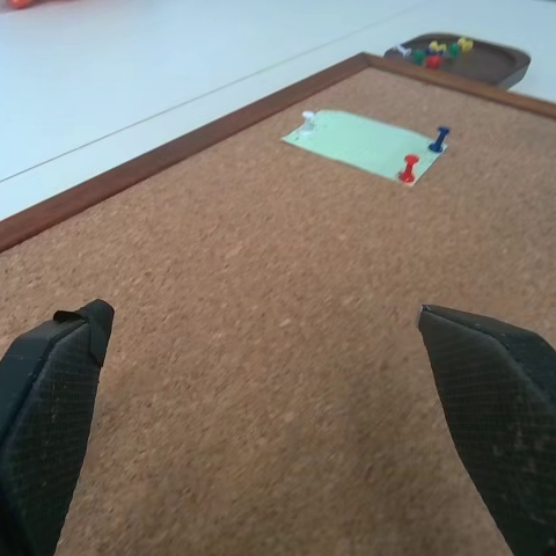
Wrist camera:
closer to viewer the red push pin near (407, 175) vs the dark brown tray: The red push pin
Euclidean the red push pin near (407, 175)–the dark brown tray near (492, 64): 0.197 metres
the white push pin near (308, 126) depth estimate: 0.261 metres
